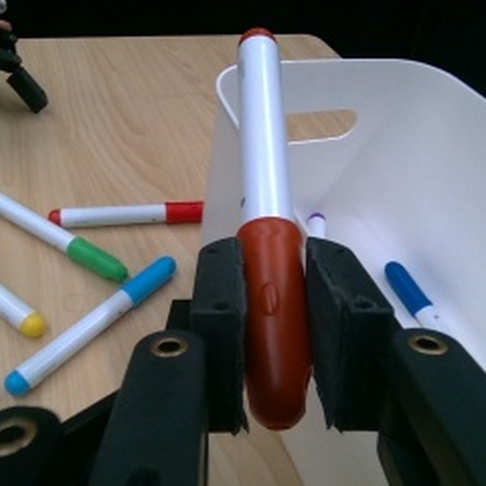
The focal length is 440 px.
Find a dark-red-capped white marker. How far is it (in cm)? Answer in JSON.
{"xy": [266, 191], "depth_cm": 12.4}
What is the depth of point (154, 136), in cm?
44.4
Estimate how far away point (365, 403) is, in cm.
7.7
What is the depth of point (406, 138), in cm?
33.4
